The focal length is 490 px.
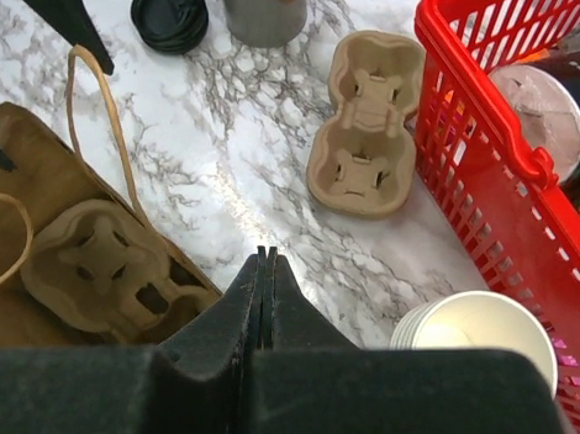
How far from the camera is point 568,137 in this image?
0.338m

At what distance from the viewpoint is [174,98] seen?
0.590 metres

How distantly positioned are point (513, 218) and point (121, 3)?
0.563 m

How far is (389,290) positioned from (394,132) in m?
0.165

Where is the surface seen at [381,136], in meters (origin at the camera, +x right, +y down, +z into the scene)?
(0.097, -0.085, 0.508)

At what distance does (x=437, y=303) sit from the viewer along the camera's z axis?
309 millimetres

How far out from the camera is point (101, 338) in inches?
17.05

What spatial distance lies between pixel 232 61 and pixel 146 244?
11.03 inches

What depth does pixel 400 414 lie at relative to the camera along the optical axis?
3.2 cm

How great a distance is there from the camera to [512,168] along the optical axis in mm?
303

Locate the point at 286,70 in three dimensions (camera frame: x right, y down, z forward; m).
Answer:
(-0.004, -0.182, 0.597)

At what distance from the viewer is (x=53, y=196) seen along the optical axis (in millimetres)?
375

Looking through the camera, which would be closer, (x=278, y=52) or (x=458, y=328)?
(x=458, y=328)

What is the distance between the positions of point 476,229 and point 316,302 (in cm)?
17.5

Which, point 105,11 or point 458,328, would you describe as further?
point 105,11

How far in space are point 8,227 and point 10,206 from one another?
0.017 m

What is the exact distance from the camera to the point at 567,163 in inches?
13.66

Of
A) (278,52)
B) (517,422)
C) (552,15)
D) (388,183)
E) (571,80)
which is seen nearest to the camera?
(517,422)

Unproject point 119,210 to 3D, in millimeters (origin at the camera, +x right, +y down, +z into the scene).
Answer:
(-154, -6, 436)

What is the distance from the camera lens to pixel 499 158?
0.343 meters

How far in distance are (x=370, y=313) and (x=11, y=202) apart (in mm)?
342

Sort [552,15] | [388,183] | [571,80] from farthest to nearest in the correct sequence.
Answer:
[388,183] > [552,15] > [571,80]
